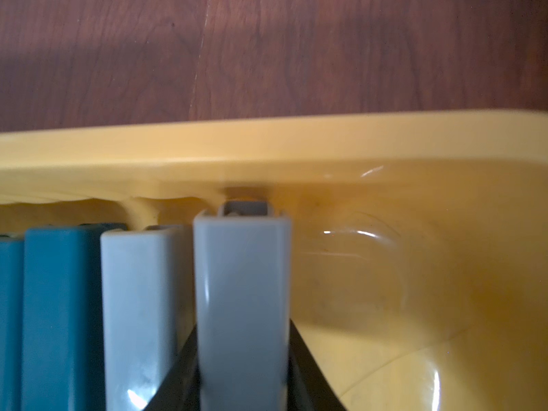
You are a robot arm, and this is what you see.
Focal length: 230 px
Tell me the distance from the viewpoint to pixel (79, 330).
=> 7.9cm
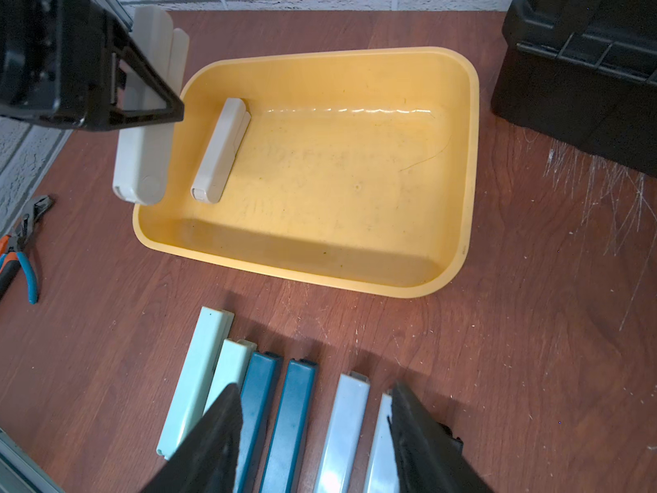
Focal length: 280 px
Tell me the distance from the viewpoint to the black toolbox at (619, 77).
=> 21.0cm
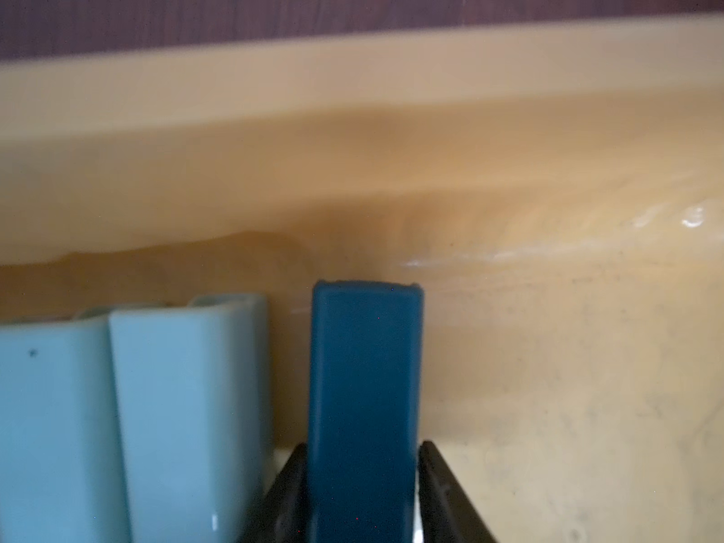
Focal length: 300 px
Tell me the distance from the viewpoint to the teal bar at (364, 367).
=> 7.8cm
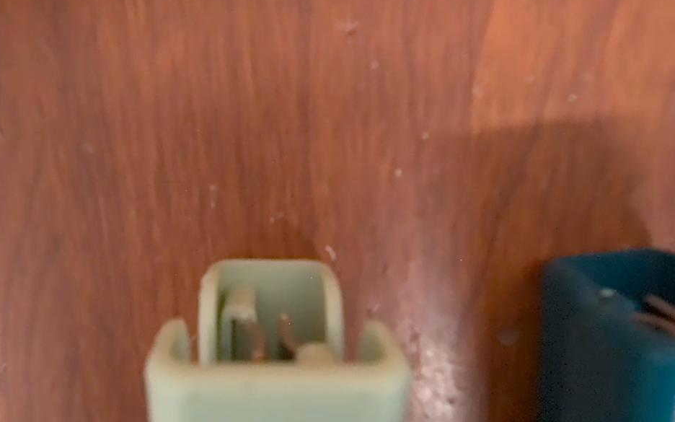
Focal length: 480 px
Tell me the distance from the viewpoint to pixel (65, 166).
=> 7.5cm
